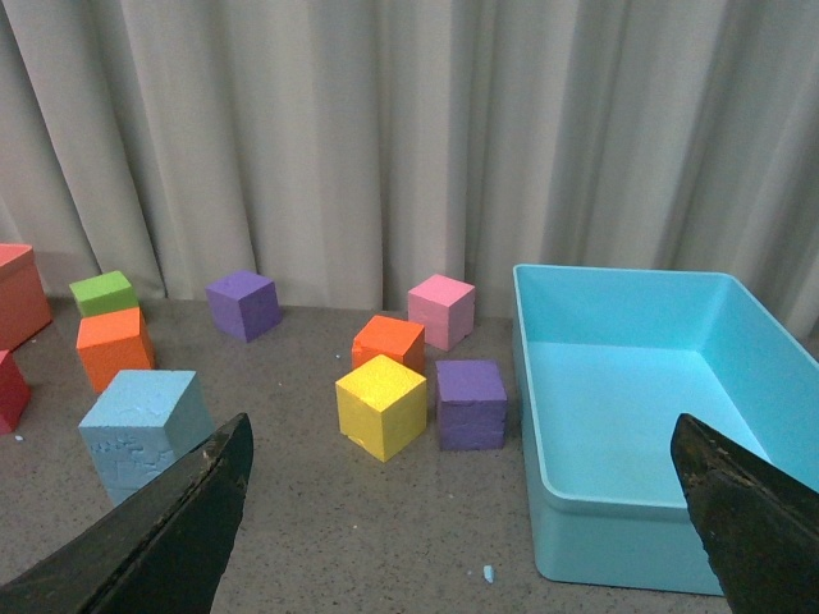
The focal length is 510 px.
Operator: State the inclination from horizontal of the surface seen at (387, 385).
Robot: 1°.
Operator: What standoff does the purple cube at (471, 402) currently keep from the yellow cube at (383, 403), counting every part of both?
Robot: 1.0 centimetres.
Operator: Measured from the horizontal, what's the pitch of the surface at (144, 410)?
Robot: 2°.
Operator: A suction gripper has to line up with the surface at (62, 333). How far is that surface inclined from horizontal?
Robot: 0°.
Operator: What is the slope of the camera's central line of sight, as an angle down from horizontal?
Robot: 30°.
